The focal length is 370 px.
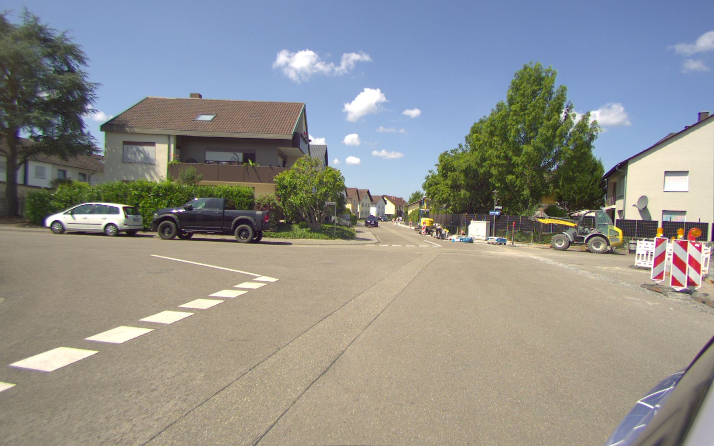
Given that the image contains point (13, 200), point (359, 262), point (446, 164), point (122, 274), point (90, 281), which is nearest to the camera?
point (90, 281)

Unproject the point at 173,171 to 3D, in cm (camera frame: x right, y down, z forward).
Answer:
(-1282, -326, 2645)

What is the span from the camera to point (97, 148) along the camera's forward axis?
30030mm

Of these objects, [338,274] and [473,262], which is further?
[473,262]

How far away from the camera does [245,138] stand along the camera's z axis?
2817cm

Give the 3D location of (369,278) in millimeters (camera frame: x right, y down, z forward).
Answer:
(406, 1309, 8448)

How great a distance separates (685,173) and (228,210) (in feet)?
102

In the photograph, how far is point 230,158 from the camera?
92.6 ft

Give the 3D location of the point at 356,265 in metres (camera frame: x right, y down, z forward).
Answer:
(0.13, 1.26, 10.34)

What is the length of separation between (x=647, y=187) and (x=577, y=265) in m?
19.9

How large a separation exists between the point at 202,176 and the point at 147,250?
476 inches

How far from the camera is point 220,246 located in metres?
13.8

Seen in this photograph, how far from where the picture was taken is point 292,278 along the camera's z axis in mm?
7963

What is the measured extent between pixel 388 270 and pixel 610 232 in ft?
58.9

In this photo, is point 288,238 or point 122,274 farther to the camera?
point 288,238

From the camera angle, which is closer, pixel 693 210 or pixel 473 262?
pixel 473 262

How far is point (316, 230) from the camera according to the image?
2236 centimetres

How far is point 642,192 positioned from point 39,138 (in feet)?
150

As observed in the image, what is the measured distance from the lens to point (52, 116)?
2251 centimetres

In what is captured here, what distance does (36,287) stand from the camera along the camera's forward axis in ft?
22.0

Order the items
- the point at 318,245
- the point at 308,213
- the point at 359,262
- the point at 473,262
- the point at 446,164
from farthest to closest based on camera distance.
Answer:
the point at 446,164, the point at 308,213, the point at 318,245, the point at 473,262, the point at 359,262

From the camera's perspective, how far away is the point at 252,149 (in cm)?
2810

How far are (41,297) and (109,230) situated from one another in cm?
1382
